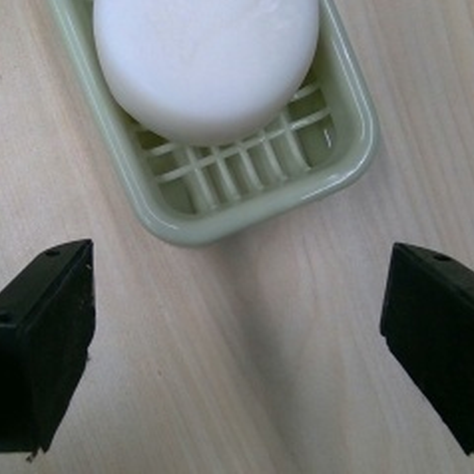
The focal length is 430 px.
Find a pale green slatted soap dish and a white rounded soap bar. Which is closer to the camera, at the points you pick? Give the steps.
Pale green slatted soap dish: pixel (204, 190), depth: about 15.2 cm
White rounded soap bar: pixel (208, 56), depth: about 11.5 cm
Compare the depths: 11.5 < 15.2
Closer: white rounded soap bar
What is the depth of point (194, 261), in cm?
17.1
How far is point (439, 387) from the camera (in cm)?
7.7
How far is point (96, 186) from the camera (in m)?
0.171
